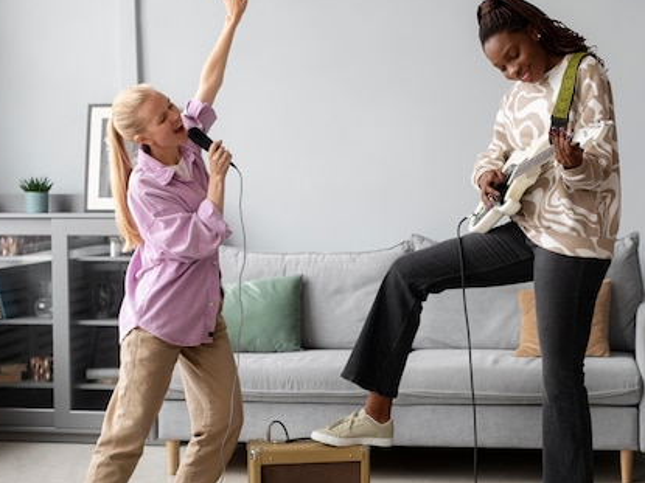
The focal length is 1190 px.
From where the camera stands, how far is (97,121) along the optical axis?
18.2 feet

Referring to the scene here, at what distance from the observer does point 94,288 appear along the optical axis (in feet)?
17.5

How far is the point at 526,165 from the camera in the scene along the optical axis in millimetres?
3252

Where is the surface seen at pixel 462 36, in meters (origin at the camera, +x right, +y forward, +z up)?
(0.61, 5.20, 0.90)

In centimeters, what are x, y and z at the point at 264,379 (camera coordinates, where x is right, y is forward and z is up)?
(-22, 455, -53)

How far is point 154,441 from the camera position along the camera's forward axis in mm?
5161

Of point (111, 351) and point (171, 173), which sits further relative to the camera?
point (111, 351)

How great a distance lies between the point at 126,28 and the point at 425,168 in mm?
1524

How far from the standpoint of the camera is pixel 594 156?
3.15 meters

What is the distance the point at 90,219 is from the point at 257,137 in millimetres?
830

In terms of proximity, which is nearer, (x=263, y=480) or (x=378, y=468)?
(x=263, y=480)

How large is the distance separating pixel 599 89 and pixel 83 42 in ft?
10.3

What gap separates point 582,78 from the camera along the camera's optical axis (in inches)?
127

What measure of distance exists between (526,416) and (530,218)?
1267 millimetres

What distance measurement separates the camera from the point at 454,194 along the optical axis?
5238 millimetres

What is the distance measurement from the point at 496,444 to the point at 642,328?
0.69 meters

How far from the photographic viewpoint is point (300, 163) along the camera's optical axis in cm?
540

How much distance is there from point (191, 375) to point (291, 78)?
2.16 metres

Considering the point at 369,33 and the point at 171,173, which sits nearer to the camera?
the point at 171,173

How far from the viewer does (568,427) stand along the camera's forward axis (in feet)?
11.1

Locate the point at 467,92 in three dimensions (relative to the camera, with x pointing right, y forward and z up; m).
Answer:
(0.64, 5.21, 0.66)
